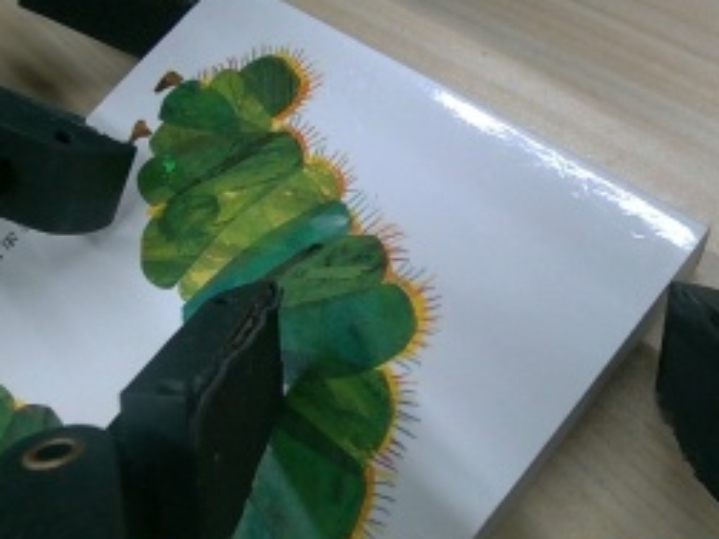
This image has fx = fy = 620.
[request] What's the length of the vector from the spot at 571,204 to the caterpillar book at pixel 382,265? Use mm. Digits only.
[reply] 30
[request] How far back from the lens is the spot at 408,190? Use mm. Digits only.
[reply] 100
[request] The caterpillar book at pixel 382,265 closer than 70 millimeters to the lens? (yes/no)
[reply] no
[request] Depth to the spot at 571,204, please. Use mm. Digits only.
[reply] 89
